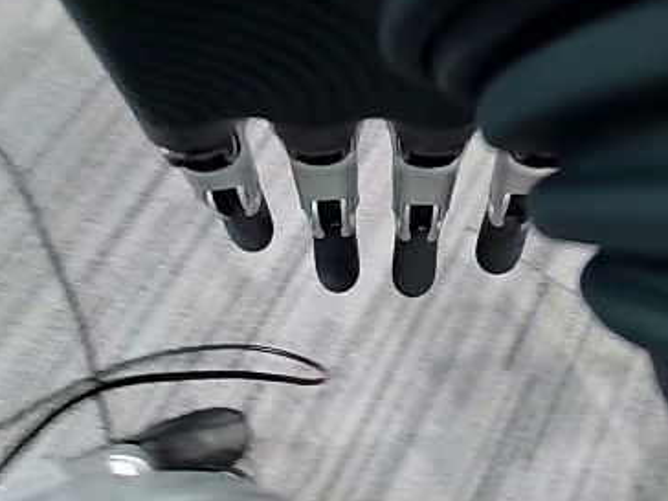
depth of pixel x=602, y=316: 7 cm.
pixel x=98, y=334 depth estimate: 53 cm.
pixel x=661, y=483 → pixel x=197, y=109 length: 64 cm.
pixel x=197, y=109 depth from viewpoint: 10 cm.
camera distance pixel x=661, y=483 minus pixel x=189, y=30: 47 cm.
camera range to pixel x=276, y=287: 57 cm.
